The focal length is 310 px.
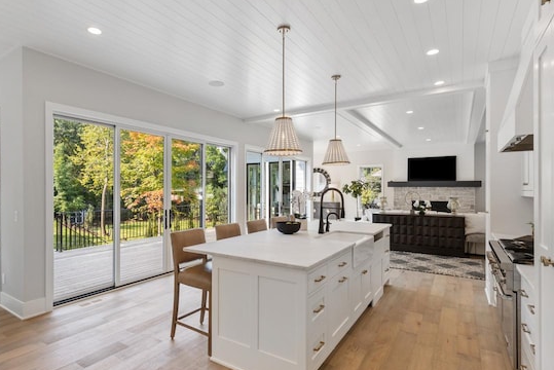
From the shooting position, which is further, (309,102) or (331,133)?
(331,133)

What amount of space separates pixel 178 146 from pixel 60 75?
6.15ft

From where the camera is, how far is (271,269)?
6.76ft

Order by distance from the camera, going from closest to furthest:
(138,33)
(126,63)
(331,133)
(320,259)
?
(320,259), (138,33), (126,63), (331,133)

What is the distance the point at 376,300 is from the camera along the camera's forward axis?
3672 mm

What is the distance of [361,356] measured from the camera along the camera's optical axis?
2.53m

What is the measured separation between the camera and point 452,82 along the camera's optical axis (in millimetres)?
4308

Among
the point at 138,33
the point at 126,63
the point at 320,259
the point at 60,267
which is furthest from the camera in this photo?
the point at 60,267

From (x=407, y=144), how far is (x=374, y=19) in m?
8.57

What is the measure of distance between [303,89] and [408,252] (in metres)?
4.14

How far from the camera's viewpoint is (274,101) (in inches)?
200

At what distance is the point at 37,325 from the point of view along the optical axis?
2.84 metres

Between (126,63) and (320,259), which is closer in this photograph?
(320,259)

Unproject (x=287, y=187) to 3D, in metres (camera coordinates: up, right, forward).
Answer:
(-0.06, 0.24, 8.09)

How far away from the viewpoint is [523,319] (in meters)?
2.16

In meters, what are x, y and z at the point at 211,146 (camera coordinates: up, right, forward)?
(0.69, -1.19, 5.54)

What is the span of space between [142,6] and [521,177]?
407cm

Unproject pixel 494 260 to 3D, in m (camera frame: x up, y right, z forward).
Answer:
(-0.65, 1.87, 2.83)

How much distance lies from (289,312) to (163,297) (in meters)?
2.25

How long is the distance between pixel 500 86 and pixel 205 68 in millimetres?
3369

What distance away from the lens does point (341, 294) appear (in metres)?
2.57

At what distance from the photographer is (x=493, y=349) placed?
107 inches

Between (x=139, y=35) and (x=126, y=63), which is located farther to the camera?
(x=126, y=63)
